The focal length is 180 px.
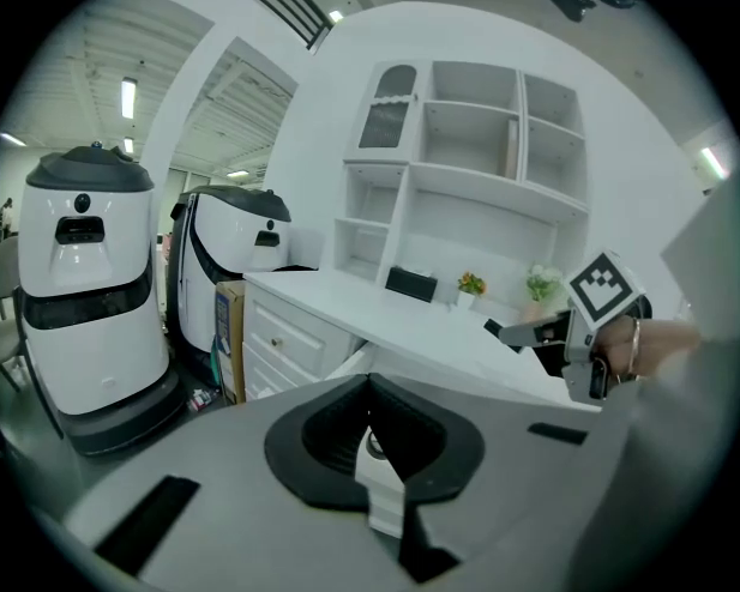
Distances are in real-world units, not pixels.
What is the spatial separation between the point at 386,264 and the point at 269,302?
0.46m

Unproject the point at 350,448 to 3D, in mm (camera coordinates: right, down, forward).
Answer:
(-11, 88, 86)

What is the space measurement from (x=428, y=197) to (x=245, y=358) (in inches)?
40.84

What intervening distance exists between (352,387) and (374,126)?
913 millimetres

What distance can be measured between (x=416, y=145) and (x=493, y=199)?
392 millimetres

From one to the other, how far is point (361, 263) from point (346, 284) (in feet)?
1.10

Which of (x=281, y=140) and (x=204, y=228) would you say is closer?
(x=204, y=228)

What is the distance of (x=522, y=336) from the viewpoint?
193mm

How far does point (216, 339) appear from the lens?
0.58 meters

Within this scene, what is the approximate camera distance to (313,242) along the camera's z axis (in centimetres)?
111.0

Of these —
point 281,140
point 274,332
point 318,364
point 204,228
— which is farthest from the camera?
point 281,140

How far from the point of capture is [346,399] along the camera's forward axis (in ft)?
0.27

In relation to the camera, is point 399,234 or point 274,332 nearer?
point 274,332

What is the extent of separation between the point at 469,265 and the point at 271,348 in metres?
0.85

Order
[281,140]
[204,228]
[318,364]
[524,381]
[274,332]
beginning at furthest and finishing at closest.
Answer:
[281,140] > [204,228] > [274,332] > [318,364] > [524,381]

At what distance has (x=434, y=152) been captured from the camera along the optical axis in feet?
2.39

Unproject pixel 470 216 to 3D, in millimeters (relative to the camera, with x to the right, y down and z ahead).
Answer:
(468, -367, 732)

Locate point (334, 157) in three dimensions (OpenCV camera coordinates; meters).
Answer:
(-0.229, -0.887, 0.968)

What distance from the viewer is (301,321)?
1.310ft

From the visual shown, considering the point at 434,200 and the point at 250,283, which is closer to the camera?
the point at 250,283

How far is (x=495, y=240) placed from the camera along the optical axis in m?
0.70

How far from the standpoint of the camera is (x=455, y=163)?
70.3 centimetres

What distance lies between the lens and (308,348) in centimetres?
39.9
